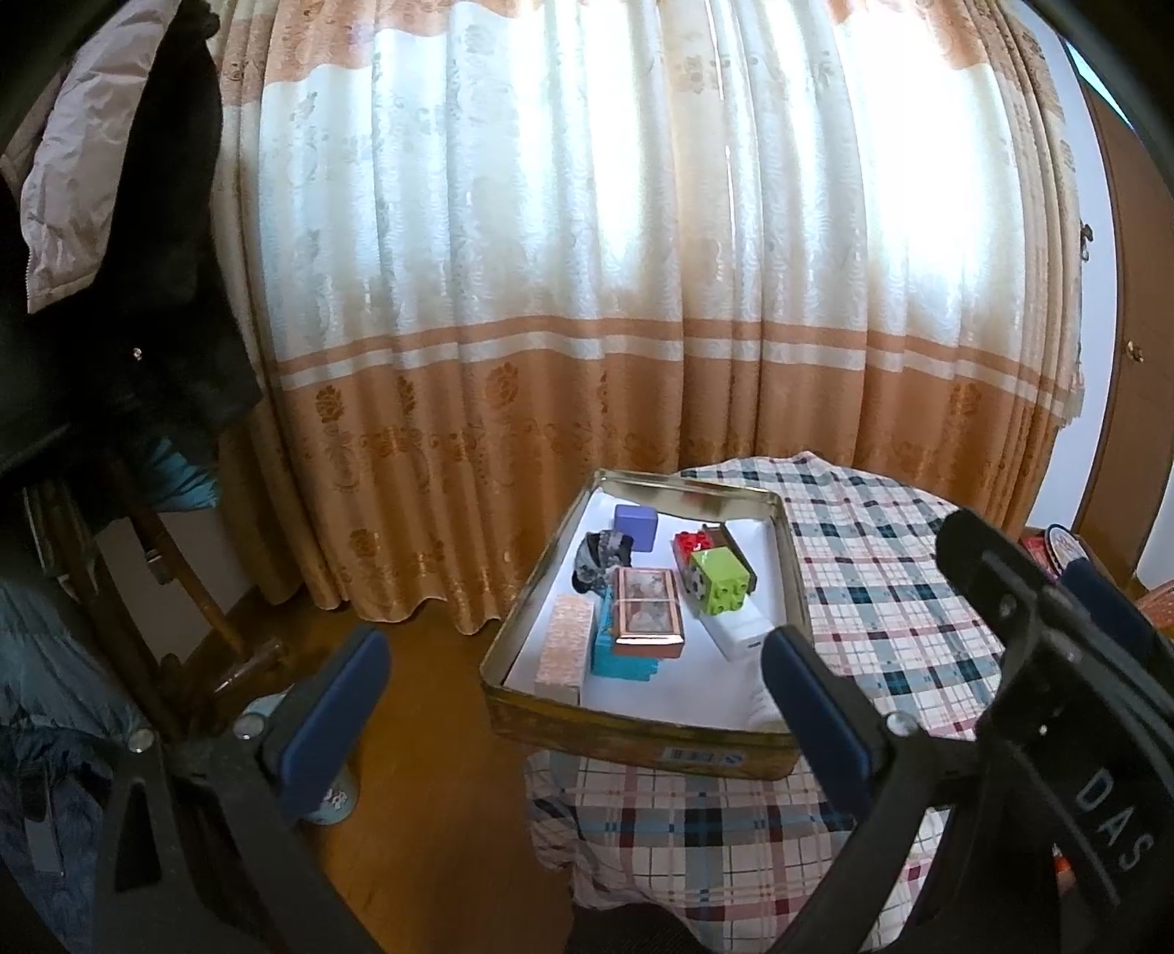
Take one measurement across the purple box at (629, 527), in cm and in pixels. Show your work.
Real span ≈ 4.1 cm
Opposite edges: (611, 525), (656, 532)
Apparent span = √((656 − 611)² + (532 − 525)²) = 46 px
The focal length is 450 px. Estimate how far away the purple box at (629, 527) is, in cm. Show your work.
Distance = focal length × real span / apparent span = 450 × 4.1 / 46 = 40.1 cm
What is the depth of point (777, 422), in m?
0.697
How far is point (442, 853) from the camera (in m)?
0.624
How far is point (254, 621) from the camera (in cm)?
110.3
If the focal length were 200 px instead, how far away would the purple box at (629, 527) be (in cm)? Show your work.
Distance = focal length × real span / apparent span = 200 × 4.1 / 46 = 17.8 cm
